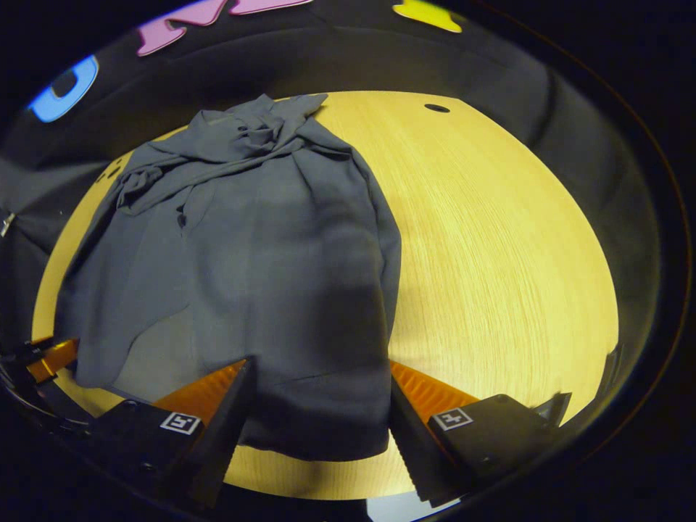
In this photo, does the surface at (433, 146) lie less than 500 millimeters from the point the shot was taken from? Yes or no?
Yes
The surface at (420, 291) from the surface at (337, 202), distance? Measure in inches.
Approx. 4.7 inches
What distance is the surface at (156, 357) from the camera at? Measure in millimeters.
Approx. 136 millimeters
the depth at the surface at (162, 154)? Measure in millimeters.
Approx. 296 millimeters
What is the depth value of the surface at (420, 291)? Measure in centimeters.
Approx. 17.2 centimeters
